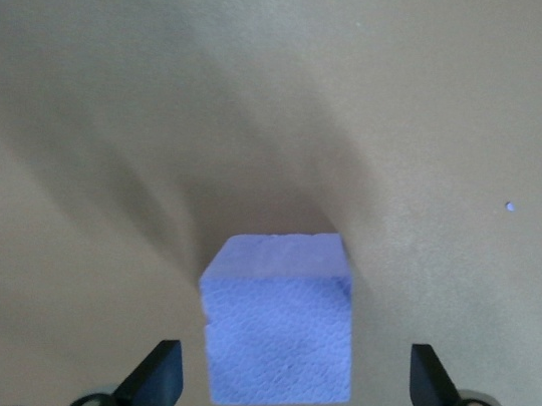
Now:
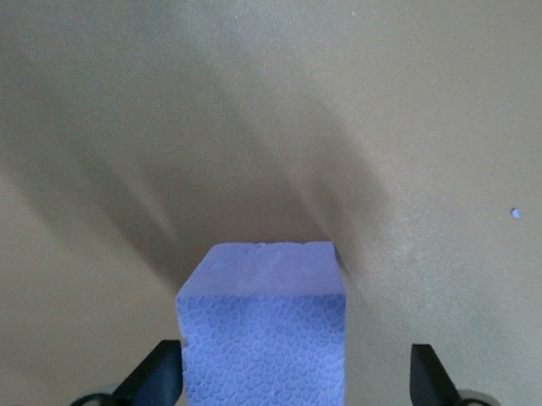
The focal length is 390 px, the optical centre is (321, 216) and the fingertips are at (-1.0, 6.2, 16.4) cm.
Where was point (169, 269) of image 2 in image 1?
[189, 256]
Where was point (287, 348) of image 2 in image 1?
[299, 326]
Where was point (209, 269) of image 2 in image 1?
[227, 256]
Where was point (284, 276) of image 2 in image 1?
[296, 262]
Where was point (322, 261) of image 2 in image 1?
[330, 249]
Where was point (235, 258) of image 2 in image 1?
[251, 247]
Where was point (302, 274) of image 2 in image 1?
[312, 260]
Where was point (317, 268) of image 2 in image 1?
[326, 255]
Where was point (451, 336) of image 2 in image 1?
[450, 322]
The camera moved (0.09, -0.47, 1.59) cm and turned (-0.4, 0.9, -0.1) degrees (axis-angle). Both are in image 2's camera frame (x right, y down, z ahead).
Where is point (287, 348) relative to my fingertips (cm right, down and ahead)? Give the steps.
Same point in image 1: (299, 326)
Lens distortion: small
Without the rotation = (299, 326) rotated by (0.4, -0.9, 0.1) degrees = (293, 323)
Parallax in y = 323 - 348 = -25 px
Pixels from centre = 323 - 216 = 107 px
Depth = (focal length * move down - pixels from centre * move ahead) / parallax = (390 * (-0.47) - 107 * 1.59) / (-25) = (-183.3 - 170.13) / (-25) = -353.43 / (-25) = 14.1 cm
Right of the camera = (x - centre x) * depth / focal length = (287 - 321) * 14.1 / 390 = -1.2 cm
Down from the camera = (y - centre y) * depth / focal length = (348 - 216) * 14.1 / 390 = 4.8 cm
Offset = (right, down, depth) - fingertips = (-1.2, 4.8, 14.1) - (-1.0, 6.2, 16.4) = (-0.2, -1.4, -2.3) cm
Is that point where the fingertips would close? maybe
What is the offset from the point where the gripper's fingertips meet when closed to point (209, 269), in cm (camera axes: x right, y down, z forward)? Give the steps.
Same point in image 1: (227, 256)
Lens distortion: small
Without the rotation = (227, 256) rotated by (0.4, -0.9, 0.1) degrees = (220, 253)
Parallax in y = 253 - 269 = -16 px
Pixels from centre = 253 - 216 = 37 px
Depth = (focal length * move down - pixels from centre * move ahead) / parallax = (390 * (-0.47) - 37 * 1.59) / (-16) = (-183.3 - 58.83) / (-16) = -242.13 / (-16) = 15.1 cm
Right of the camera = (x - centre x) * depth / focal length = (209 - 321) * 15.1 / 390 = -4.3 cm
Down from the camera = (y - centre y) * depth / focal length = (269 - 216) * 15.1 / 390 = 2.1 cm
Offset = (right, down, depth) - fingertips = (-4.3, 2.1, 15.1) - (-1.0, 6.2, 16.4) = (-3.3, -4.1, -1.3) cm
Is that point where the fingertips would close? no
